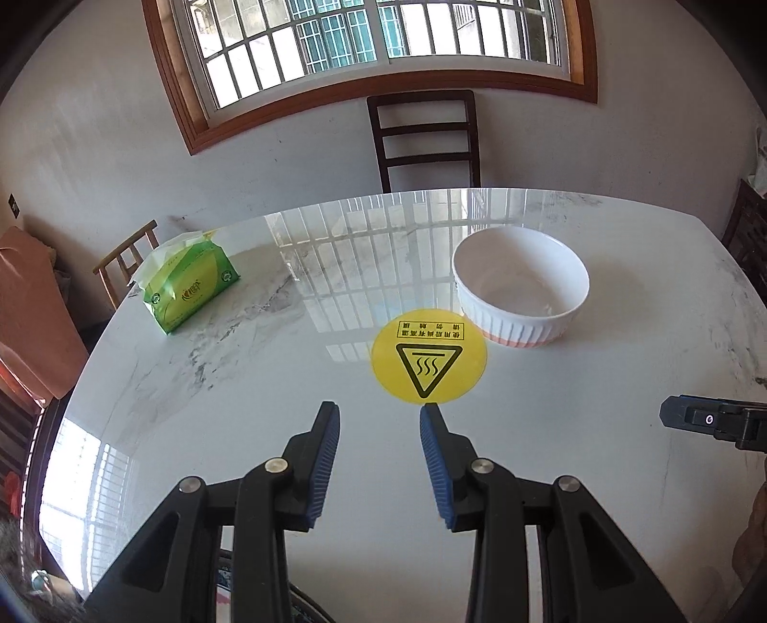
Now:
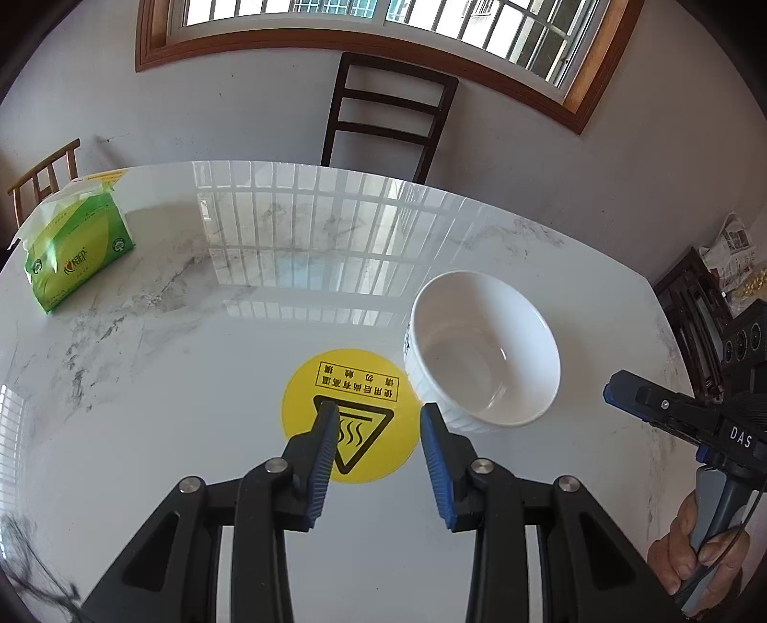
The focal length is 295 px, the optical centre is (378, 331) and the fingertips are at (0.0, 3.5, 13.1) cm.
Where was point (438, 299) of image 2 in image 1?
[475, 253]
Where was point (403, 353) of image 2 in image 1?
[459, 302]
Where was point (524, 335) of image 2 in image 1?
[555, 264]
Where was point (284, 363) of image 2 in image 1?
[371, 326]
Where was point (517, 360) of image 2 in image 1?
[554, 285]
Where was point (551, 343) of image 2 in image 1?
[579, 265]
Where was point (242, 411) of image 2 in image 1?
[341, 364]
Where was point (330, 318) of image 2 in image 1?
[404, 293]
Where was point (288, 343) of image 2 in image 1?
[374, 313]
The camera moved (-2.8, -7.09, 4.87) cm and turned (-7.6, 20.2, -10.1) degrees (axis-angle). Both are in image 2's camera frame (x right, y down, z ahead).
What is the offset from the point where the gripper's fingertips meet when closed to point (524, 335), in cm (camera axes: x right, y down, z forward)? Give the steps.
In image 1: (555, 264)
Lens distortion: large, but it has little effect on this depth
Corrected for the turn = (555, 264) rotated by (7.6, -20.2, 10.1) degrees = (448, 254)
Shift in y = 254 - 335 = -81 px
Pixels from centre = 254 - 331 = -77 px
Depth = (focal length * move down - pixels from centre * move ahead) / shift = (295 * (-7.09) - (-77) * 4.87) / (-81) = (-2091.55 - (-374.99)) / (-81) = -1716.56 / (-81) = 21.2 cm
Right of the camera ~ 11.5 cm
Down from the camera ~ 0.3 cm
Offset = (right, down, depth) - fingertips = (11.5, 0.3, 21.2) - (0.0, 3.5, 13.1) = (11.5, -3.2, 8.1) cm
Is that point where the fingertips would close? no
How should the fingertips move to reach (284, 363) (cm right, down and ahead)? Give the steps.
In image 1: (371, 326)
Lens distortion: small
Corrected for the turn = (371, 326) rotated by (7.6, -20.2, 10.1) degrees = (266, 273)
Shift in y = 273 - 363 = -90 px
Pixels from centre = 273 - 331 = -58 px
Depth = (focal length * move down - pixels from centre * move ahead) / shift = (295 * (-7.09) - (-58) * 4.87) / (-90) = (-2091.55 - (-282.46)) / (-90) = -1809.09 / (-90) = 20.1 cm
Right of the camera ~ -6.7 cm
Down from the camera ~ 2.2 cm
Offset = (right, down, depth) - fingertips = (-6.7, 2.2, 20.1) - (0.0, 3.5, 13.1) = (-6.7, -1.3, 7.0) cm
Is that point where the fingertips would close? no
